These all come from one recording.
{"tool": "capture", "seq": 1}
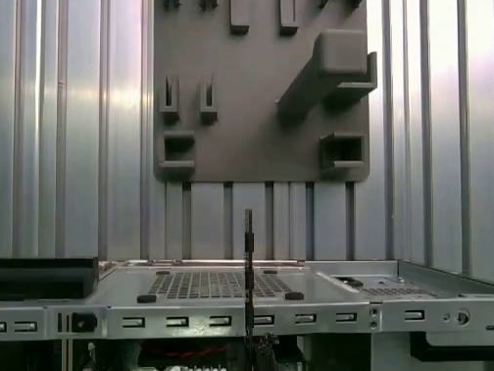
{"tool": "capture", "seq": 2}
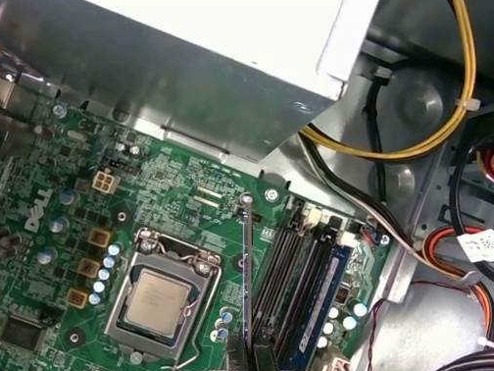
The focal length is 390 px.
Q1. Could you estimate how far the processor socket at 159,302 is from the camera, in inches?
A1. Roughly 8.5 in.

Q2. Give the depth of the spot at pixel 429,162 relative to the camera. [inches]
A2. That's 9.9 in.

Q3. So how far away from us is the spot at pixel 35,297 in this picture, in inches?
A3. It's about 8.4 in away.

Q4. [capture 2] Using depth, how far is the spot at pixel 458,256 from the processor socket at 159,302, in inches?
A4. About 6.3 in apart.

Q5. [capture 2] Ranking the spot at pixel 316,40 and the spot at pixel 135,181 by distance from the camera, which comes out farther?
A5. The more distant is the spot at pixel 135,181.

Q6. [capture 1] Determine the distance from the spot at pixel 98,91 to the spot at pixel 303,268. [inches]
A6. 9.7 in or so.

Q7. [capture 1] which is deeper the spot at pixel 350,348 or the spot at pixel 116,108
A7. I think the spot at pixel 116,108.

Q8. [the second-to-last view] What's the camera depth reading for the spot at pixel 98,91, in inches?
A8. That's 14.3 in.

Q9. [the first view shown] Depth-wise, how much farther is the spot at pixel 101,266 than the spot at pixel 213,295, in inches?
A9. Roughly 3.4 in farther from the camera.

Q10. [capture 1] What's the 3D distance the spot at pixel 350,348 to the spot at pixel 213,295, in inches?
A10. Straight line: 3.9 in.

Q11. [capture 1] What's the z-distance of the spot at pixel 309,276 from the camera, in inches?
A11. Depth: 11.1 in.

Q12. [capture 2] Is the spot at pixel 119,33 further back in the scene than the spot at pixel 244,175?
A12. no

